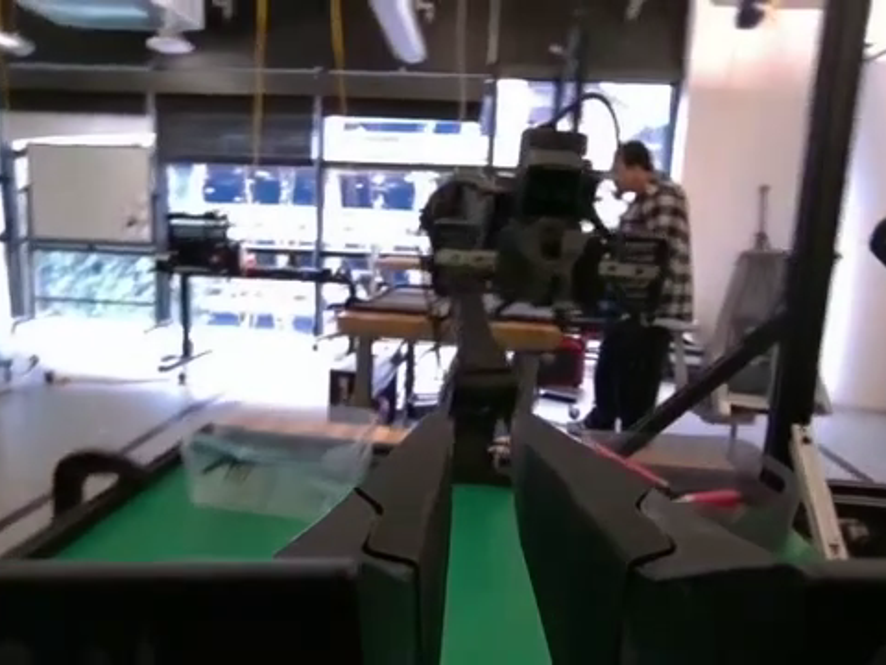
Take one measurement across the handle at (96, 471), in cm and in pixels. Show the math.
True size ≈ 9.0 cm
Endpoints: (52, 491), (127, 458)
Size in the image = √((127 − 52)² + (491 − 458)²) = 82 px
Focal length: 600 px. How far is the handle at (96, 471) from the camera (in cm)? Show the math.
Distance = focal length × true size ÷ size in the image = 600 × 9.0 ÷ 82 = 65.9 cm
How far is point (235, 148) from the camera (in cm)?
443.1
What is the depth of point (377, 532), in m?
0.064
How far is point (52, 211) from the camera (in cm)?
439.4
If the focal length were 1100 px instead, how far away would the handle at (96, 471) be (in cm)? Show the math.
Distance = focal length × true size ÷ size in the image = 1100 × 9.0 ÷ 82 = 120.7 cm
